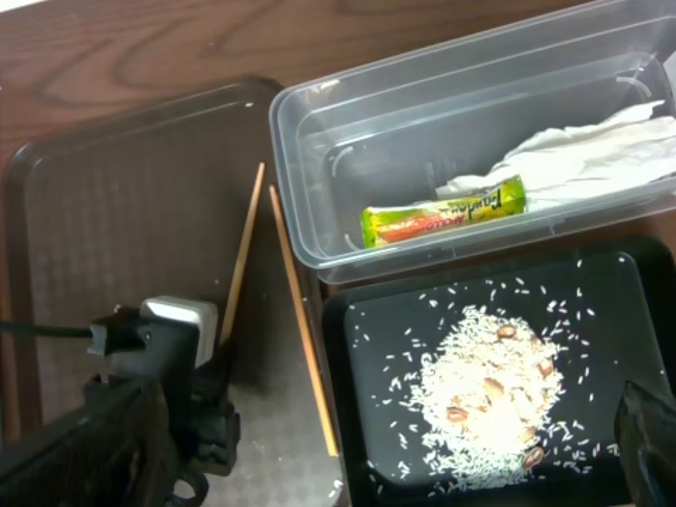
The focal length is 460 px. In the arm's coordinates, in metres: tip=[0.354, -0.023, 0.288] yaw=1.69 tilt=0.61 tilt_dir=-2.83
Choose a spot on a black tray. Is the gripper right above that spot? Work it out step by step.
Black tray: at (640, 349)
Going straight down, the gripper lands at: (433, 351)
Error right in the image ≈ 0.162 m
Error up in the image ≈ 0.003 m
Image right, in the arm's axes = (cos(yaw), sin(yaw)) = (cos(1.69), sin(1.69)) = (-0.119, 0.993)
Image up, in the arm's axes = (-sin(yaw), cos(yaw)) = (-0.993, -0.119)
Move = error right × image right + error up × image up = 0.162 × (-0.119, 0.993) + 0.003 × (-0.993, -0.119) = (-0.022, 0.161) m
Target = tip + move = (0.354, -0.023) + (-0.022, 0.161) = (0.332, 0.138) m
Length of the move = √((-0.022)² + 0.161²) = 0.162 m
Lined up (within 0.02 m)? 0.162 ≥ 0.02, so no
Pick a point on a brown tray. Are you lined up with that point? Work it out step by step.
Brown tray: at (127, 190)
Going straight down, the gripper lands at: (433, 351)
Error right in the image ≈ -0.292 m
Error up in the image ≈ 0.149 m
Image right, in the arm's axes = (cos(yaw), sin(yaw)) = (cos(1.69), sin(1.69)) = (-0.119, 0.993)
Image up, in the arm's axes = (-sin(yaw), cos(yaw)) = (-0.993, -0.119)
Move = error right × image right + error up × image up = -0.292 × (-0.119, 0.993) + 0.149 × (-0.993, -0.119) = (-0.113, -0.308) m
Target = tip + move = (0.354, -0.023) + (-0.113, -0.308) = (0.241, -0.331) m
Length of the move = √((-0.113)² + (-0.308)²) = 0.328 m
Lined up (within 0.02 m)? 0.328 ≥ 0.02, so no
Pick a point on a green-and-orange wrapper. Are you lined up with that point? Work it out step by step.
Green-and-orange wrapper: at (390, 224)
Going straight down, the gripper lands at: (433, 351)
Error right in the image ≈ -0.032 m
Error up in the image ≈ 0.102 m
Image right, in the arm's axes = (cos(yaw), sin(yaw)) = (cos(1.69), sin(1.69)) = (-0.119, 0.993)
Image up, in the arm's axes = (-sin(yaw), cos(yaw)) = (-0.993, -0.119)
Move = error right × image right + error up × image up = -0.032 × (-0.119, 0.993) + 0.102 × (-0.993, -0.119) = (-0.097, -0.044) m
Target = tip + move = (0.354, -0.023) + (-0.097, -0.044) = (0.257, -0.067) m
Length of the move = √((-0.097)² + (-0.044)²) = 0.107 m
Lined up (within 0.02 m)? 0.107 ≥ 0.02, so no
